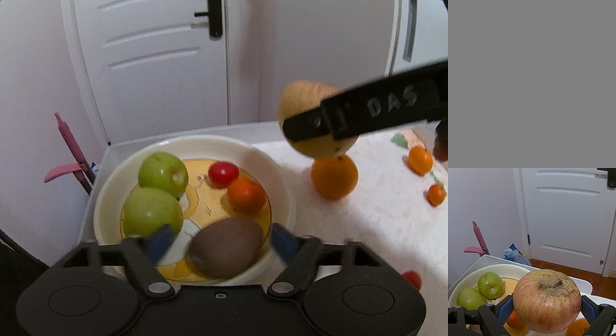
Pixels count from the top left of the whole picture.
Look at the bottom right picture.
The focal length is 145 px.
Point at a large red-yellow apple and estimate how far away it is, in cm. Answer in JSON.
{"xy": [547, 300], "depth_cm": 11.0}
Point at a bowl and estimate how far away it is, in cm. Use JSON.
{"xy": [513, 269], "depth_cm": 31.7}
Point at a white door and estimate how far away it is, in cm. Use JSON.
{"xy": [569, 208], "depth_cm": 106.7}
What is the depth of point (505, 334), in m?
0.061
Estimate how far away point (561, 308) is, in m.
0.109
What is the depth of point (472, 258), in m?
0.872
